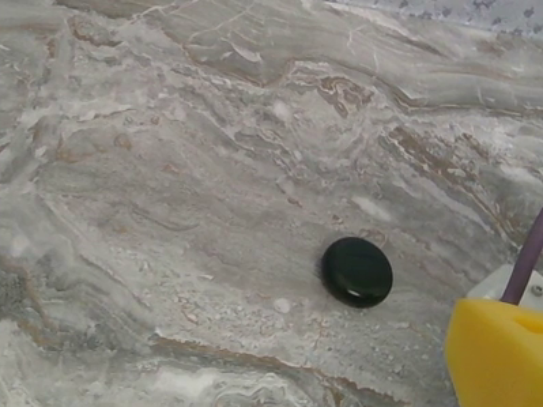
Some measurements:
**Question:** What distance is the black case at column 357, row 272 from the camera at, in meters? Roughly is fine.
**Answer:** Approximately 0.36 meters

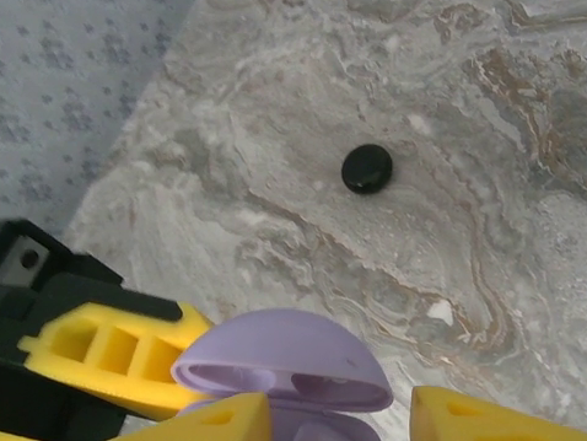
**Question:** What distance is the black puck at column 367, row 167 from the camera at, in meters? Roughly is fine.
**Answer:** Approximately 0.44 meters

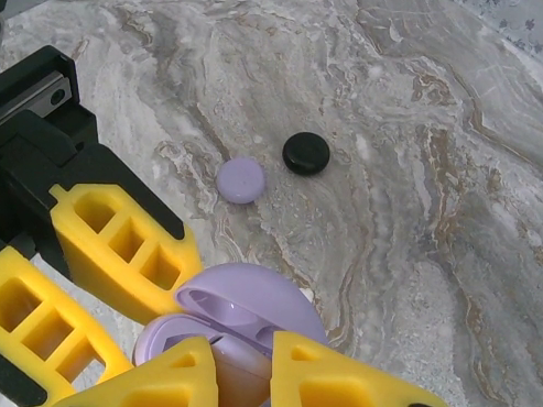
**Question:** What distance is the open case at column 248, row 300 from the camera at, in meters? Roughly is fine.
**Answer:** Approximately 0.11 meters

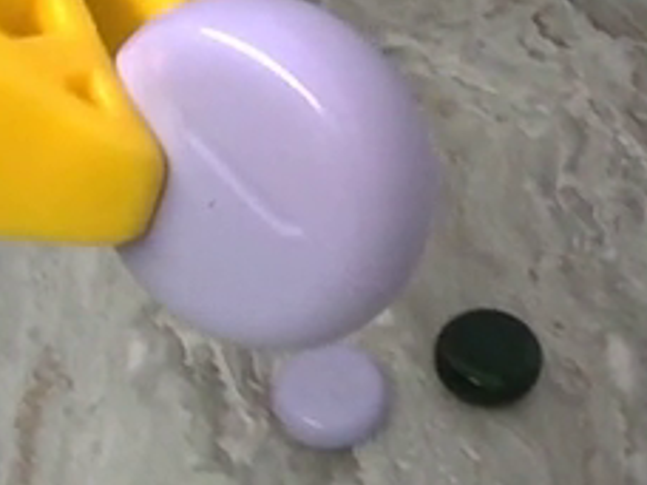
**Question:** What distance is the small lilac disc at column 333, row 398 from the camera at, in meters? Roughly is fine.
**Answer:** Approximately 0.47 meters

